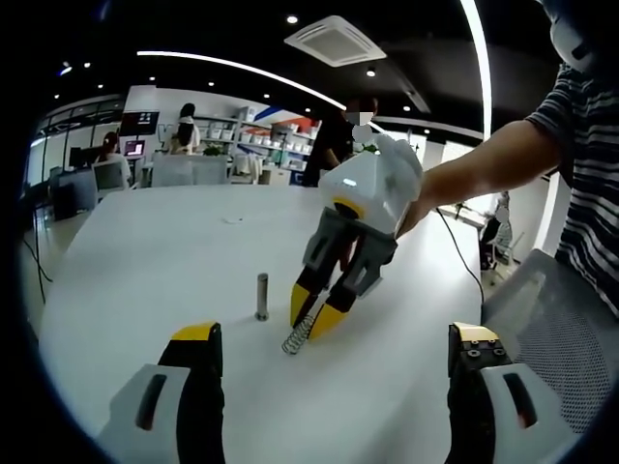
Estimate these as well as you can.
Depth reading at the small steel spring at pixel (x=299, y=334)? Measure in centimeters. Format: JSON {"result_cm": 18.9}
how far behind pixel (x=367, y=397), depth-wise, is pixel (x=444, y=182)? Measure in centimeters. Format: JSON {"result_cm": 8.7}
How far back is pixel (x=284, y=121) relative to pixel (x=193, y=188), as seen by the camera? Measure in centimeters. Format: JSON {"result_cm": 364.9}
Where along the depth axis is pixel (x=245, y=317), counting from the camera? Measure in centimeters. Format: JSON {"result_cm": 20.9}
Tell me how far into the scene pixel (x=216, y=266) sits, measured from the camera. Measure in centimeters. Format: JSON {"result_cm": 29.1}
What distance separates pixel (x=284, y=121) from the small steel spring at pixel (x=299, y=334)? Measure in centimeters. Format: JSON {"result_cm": 532.9}
